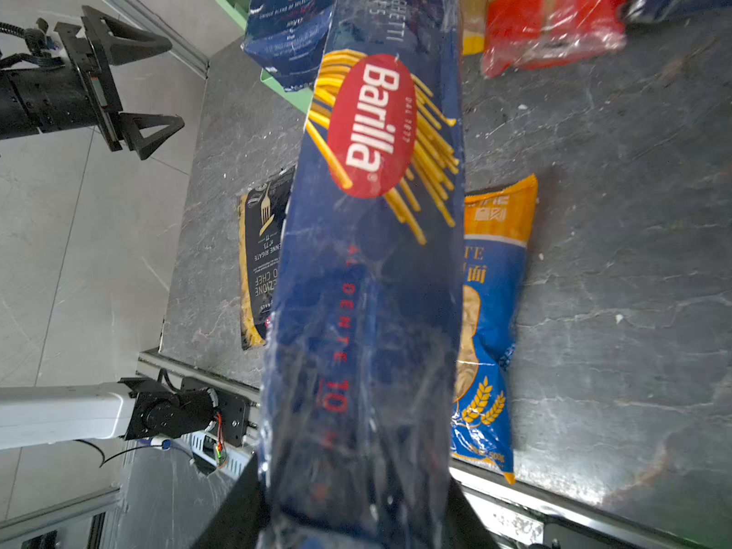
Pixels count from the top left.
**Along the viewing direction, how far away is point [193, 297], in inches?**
25.1 inches

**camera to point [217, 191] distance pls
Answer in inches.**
25.7 inches

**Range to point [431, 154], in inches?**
3.6 inches

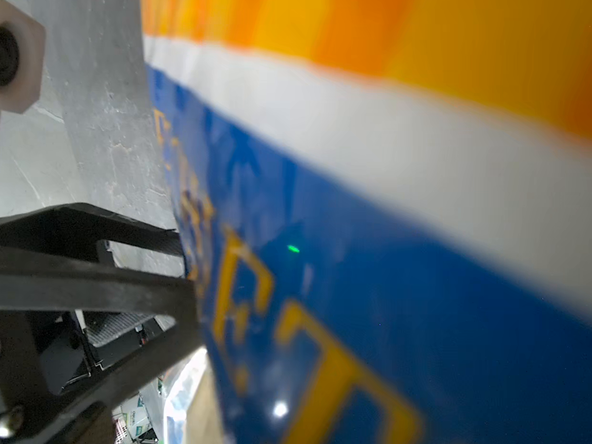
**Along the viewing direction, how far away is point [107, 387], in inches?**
3.6 inches

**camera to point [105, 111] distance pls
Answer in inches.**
10.9 inches

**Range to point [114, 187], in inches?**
13.5 inches

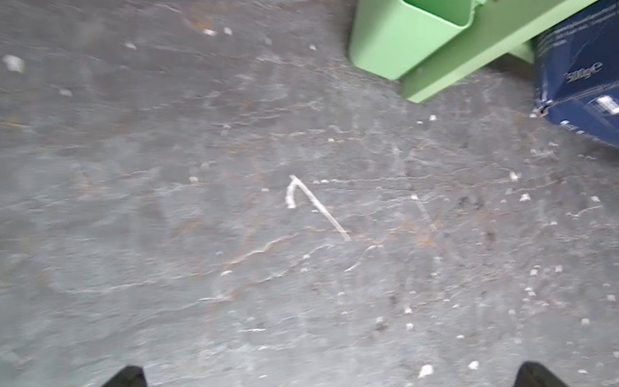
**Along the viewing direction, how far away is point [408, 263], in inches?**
13.1 inches

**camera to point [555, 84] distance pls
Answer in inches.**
8.4 inches

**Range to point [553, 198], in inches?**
15.7 inches

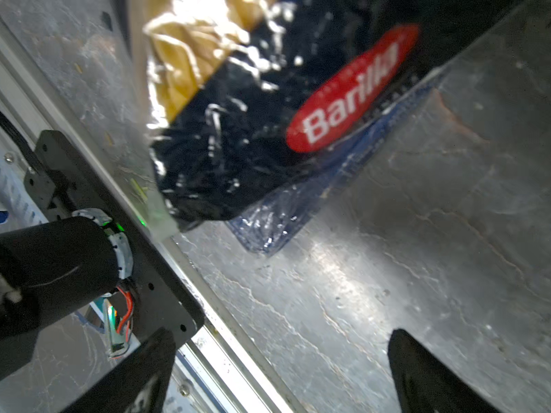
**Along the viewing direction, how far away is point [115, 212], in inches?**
7.5 inches

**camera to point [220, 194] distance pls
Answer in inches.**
2.9 inches

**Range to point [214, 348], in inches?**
7.5 inches

